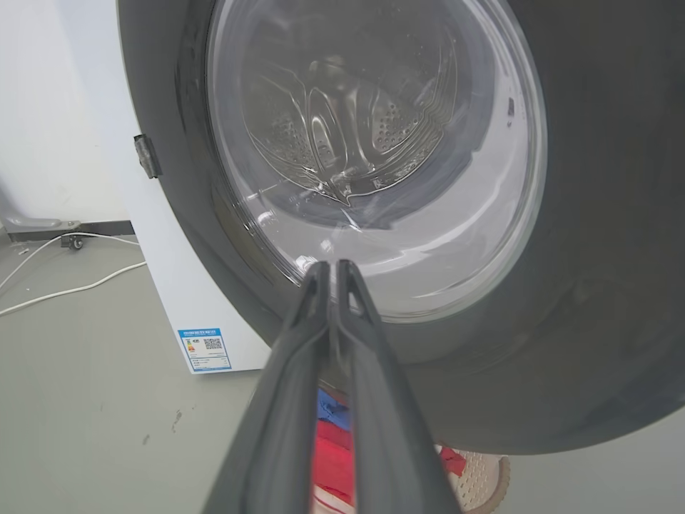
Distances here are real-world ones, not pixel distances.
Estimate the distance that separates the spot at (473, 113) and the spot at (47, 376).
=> 88.9cm
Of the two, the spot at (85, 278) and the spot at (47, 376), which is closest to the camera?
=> the spot at (47, 376)
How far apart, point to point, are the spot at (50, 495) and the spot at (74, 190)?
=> 82.2cm
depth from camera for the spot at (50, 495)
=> 50.9cm
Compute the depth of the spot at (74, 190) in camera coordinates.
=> 101.4cm
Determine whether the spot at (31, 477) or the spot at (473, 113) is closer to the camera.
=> the spot at (473, 113)
